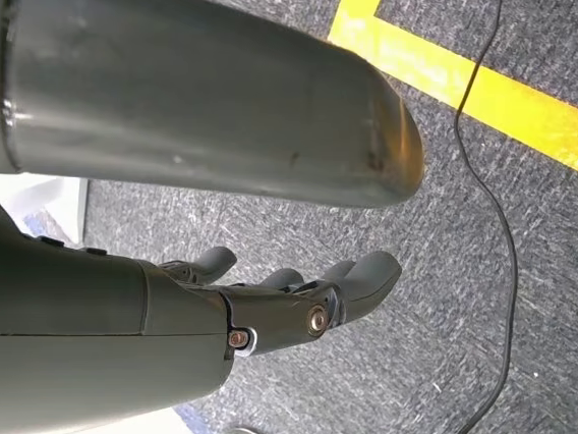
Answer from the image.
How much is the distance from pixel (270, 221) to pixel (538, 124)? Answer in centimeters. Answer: ~64.0 cm
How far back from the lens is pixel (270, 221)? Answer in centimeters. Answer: ~112.4 cm
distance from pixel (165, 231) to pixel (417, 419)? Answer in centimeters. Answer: ~94.9 cm
